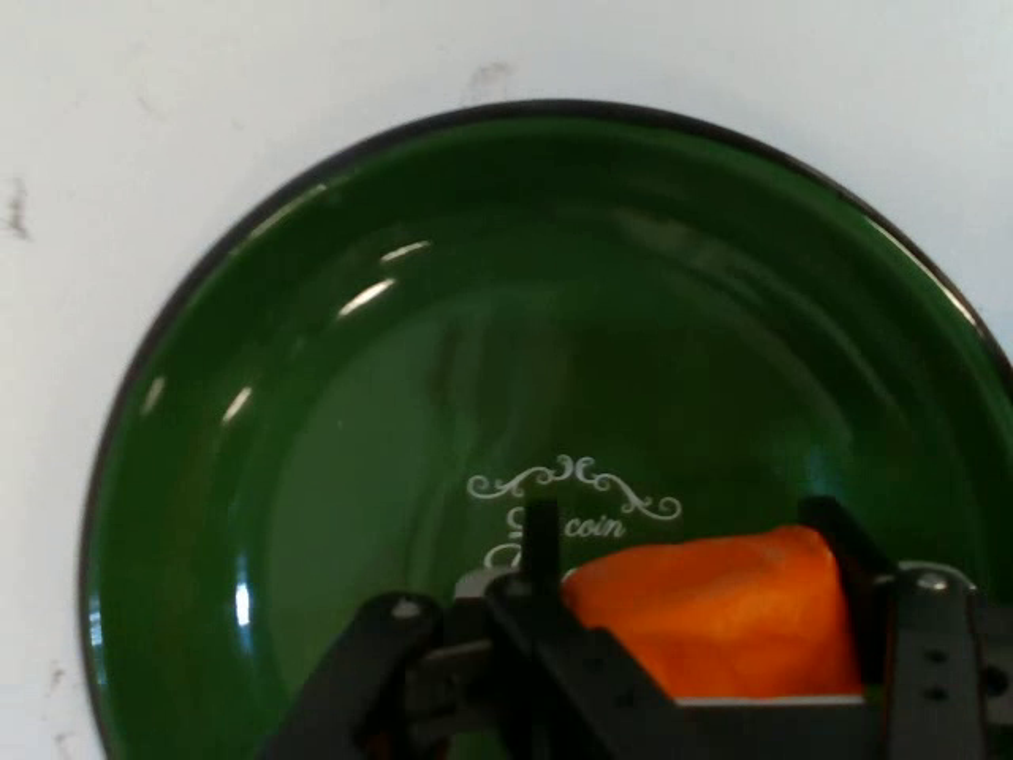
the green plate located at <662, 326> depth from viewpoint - 0.24 metres.
